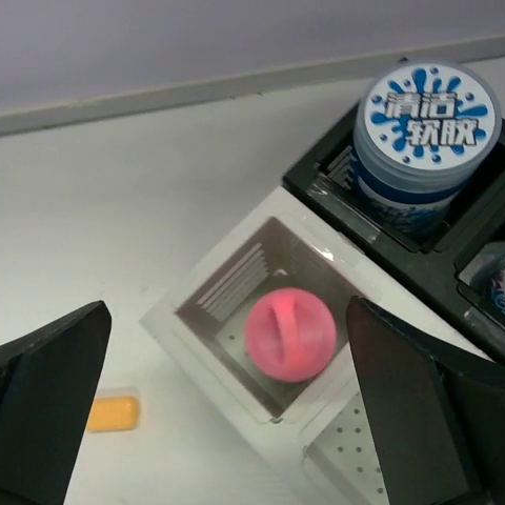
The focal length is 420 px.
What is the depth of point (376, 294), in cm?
20.6
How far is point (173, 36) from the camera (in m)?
0.384
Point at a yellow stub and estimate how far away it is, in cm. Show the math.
Pixel: (115, 412)
Endpoints: (111, 396), (113, 429)
Size in the image = sqrt((113 - 111)^2 + (429 - 396)^2) = 33 px
True size: about 2.4 cm
Depth = focal length * true size / size in the image = 420 * 2.4 / 33 = 30.5 cm
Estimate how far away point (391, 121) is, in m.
0.194
